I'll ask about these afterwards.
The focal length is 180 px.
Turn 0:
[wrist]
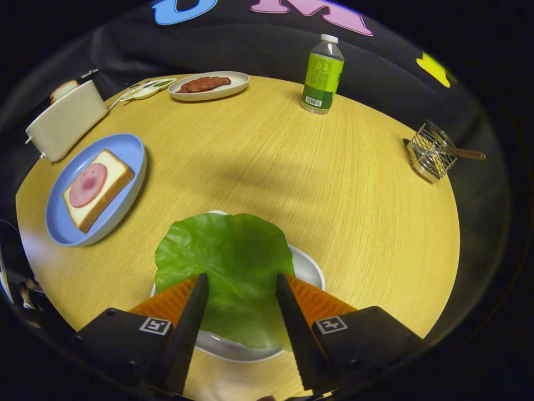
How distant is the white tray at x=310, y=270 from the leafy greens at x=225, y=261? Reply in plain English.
As the crow flies, the leafy greens at x=225, y=261 to the white tray at x=310, y=270 is 8.2cm.
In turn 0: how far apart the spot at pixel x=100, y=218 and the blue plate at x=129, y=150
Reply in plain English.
Going straight from the spot at pixel x=100, y=218 to the blue plate at x=129, y=150 covers 13.4cm.
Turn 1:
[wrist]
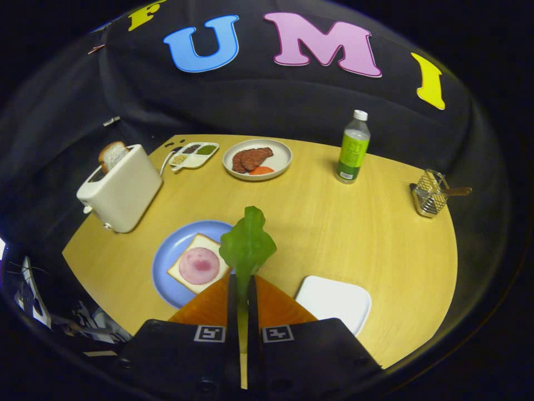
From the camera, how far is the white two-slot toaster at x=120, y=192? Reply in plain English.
The distance between the lens and the white two-slot toaster at x=120, y=192 is 33.5cm.
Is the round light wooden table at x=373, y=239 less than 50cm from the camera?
Yes
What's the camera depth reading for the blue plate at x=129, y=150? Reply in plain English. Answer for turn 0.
The z-distance from the camera to the blue plate at x=129, y=150 is 22.1cm.
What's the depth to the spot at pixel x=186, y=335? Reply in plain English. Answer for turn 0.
The spot at pixel x=186, y=335 has a depth from the camera of 6.2cm.
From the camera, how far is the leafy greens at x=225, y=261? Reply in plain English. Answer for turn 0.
From where the picture was taken, the leafy greens at x=225, y=261 are about 14.3cm away.
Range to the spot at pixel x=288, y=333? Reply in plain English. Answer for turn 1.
The estimated depth of the spot at pixel x=288, y=333 from the camera is 6.0cm.
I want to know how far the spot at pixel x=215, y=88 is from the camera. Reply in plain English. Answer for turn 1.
The spot at pixel x=215, y=88 is at a depth of 56.0cm.
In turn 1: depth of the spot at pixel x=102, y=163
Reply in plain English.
The camera sees the spot at pixel x=102, y=163 at a depth of 29.7cm.
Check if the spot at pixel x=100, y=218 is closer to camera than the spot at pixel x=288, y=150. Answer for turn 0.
Yes
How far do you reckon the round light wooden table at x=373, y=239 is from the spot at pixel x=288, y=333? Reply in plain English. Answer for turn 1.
In the real scene, the round light wooden table at x=373, y=239 and the spot at pixel x=288, y=333 are separated by 35.8cm, point to point.
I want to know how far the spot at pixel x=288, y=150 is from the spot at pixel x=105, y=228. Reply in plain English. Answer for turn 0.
The spot at pixel x=288, y=150 and the spot at pixel x=105, y=228 are 27.2cm apart.
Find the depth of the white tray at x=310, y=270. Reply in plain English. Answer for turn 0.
The camera depth at the white tray at x=310, y=270 is 16.2cm.
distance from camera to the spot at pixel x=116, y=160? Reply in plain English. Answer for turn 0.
Judging by eye, the spot at pixel x=116, y=160 is 18.7cm from the camera.
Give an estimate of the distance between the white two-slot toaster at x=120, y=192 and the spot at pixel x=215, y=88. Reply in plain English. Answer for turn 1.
The Euclidean distance from the white two-slot toaster at x=120, y=192 to the spot at pixel x=215, y=88 measures 55.6cm.
